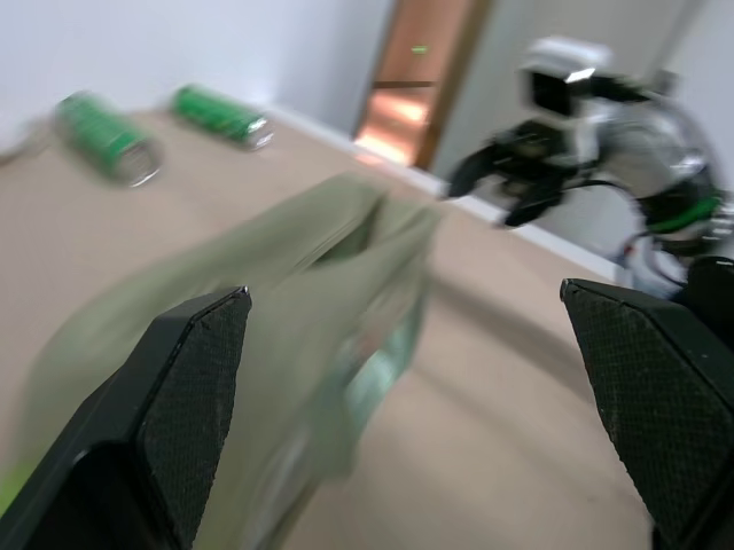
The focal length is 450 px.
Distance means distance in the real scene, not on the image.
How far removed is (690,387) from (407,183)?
722mm

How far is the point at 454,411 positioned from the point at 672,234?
0.773ft

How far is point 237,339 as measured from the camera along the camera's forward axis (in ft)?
0.316

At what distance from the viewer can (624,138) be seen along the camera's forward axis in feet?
1.117

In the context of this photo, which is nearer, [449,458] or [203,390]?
[203,390]

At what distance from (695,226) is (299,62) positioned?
75.9 cm

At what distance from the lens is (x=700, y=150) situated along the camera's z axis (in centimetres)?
34.4

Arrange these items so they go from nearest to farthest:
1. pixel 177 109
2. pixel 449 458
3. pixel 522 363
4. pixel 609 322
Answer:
pixel 609 322 < pixel 449 458 < pixel 522 363 < pixel 177 109

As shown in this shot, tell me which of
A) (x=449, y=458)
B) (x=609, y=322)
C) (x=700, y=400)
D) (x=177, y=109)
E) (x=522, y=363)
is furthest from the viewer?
(x=177, y=109)

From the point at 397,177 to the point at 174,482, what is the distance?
0.747m

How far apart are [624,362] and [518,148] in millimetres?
305

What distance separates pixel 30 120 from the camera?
20.69 inches

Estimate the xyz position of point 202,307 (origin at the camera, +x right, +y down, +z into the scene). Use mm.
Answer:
(-30, 6, 82)

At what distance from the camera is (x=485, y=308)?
19.70 inches

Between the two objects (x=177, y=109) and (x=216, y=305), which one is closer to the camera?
(x=216, y=305)

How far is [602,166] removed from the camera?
0.362 m

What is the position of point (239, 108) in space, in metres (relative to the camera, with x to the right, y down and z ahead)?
(-0.188, -0.248, 0.655)

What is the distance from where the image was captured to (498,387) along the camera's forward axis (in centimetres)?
39.7

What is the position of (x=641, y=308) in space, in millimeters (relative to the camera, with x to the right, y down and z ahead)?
(46, 5, 75)

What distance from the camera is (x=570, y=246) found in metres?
0.756

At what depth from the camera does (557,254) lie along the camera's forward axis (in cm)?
70.5

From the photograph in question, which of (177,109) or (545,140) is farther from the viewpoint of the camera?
(177,109)

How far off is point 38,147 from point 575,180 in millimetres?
547
